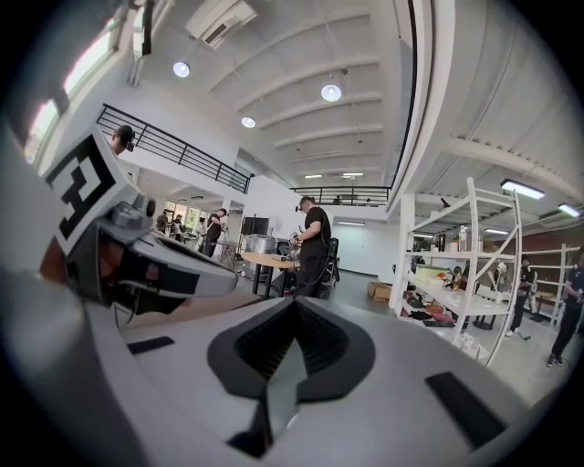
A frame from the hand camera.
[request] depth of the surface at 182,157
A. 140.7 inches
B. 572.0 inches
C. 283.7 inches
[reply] A
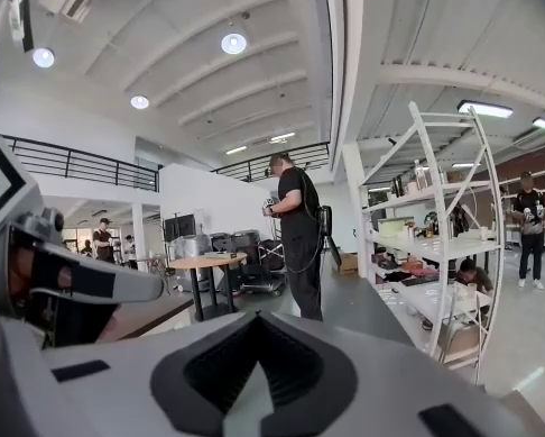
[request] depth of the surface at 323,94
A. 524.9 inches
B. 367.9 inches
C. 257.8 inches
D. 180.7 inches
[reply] D
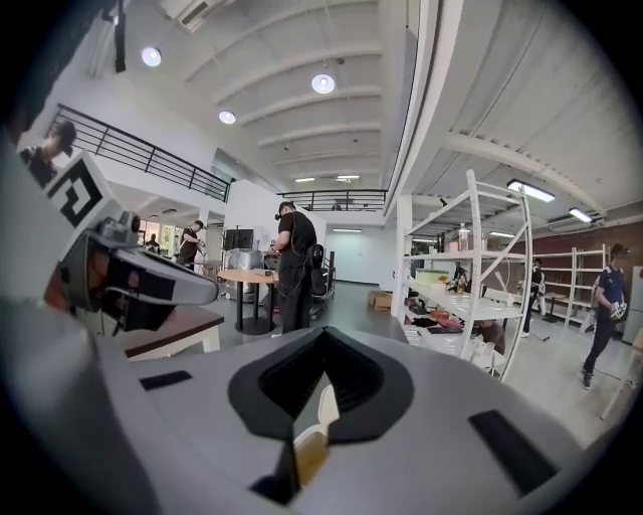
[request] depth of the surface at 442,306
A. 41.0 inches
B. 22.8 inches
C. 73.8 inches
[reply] A
